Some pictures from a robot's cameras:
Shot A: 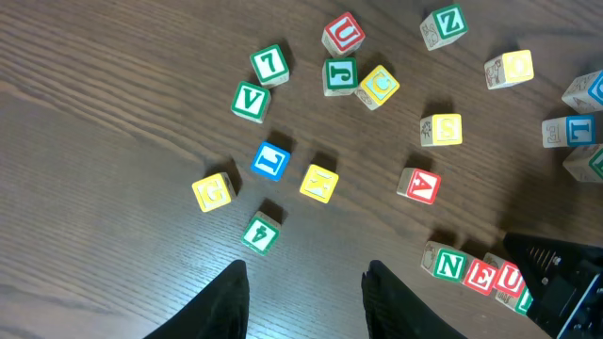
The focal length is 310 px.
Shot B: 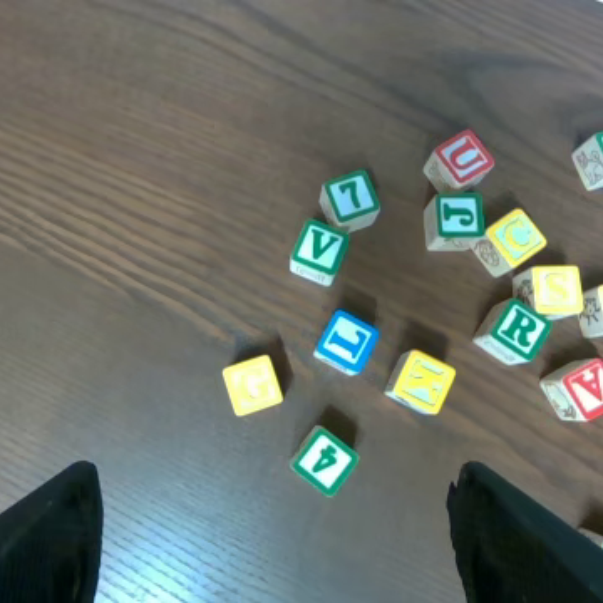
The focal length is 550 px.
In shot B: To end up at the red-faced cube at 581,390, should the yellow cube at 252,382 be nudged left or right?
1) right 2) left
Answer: 1
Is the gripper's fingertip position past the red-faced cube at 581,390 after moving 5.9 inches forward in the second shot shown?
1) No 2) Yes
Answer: 1
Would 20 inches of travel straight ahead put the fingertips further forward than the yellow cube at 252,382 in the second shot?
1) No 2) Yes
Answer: 2
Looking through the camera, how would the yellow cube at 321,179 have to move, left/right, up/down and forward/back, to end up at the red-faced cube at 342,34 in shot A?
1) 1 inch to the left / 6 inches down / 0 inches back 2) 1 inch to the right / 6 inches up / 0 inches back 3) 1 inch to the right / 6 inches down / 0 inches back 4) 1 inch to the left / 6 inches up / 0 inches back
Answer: 2
